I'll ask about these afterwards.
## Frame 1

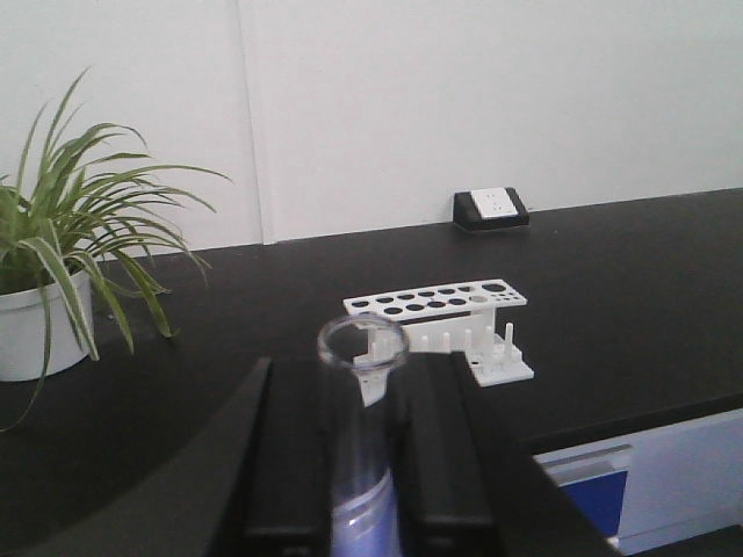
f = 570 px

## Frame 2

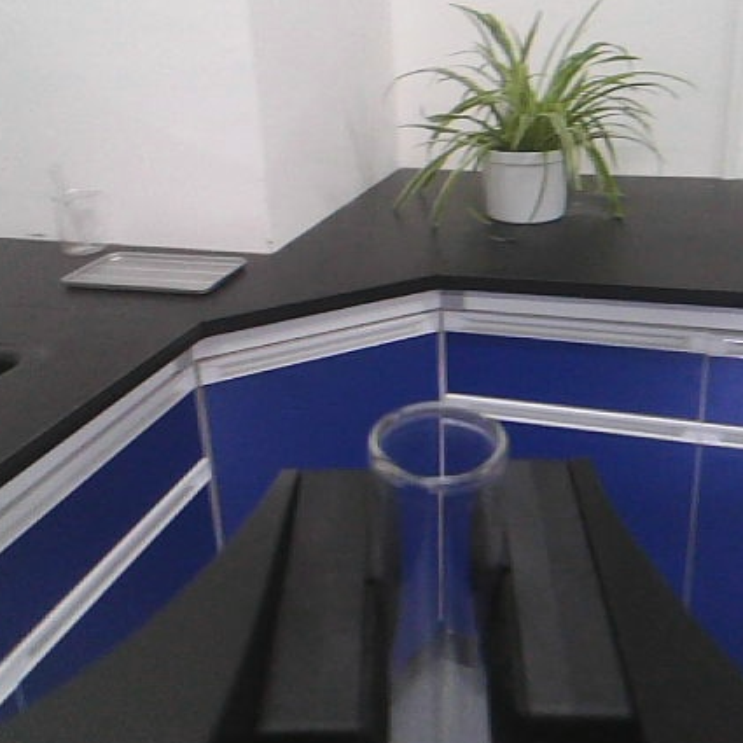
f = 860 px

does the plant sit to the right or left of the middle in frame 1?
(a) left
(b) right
(a)

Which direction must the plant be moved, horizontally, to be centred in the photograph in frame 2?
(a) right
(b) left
(b)

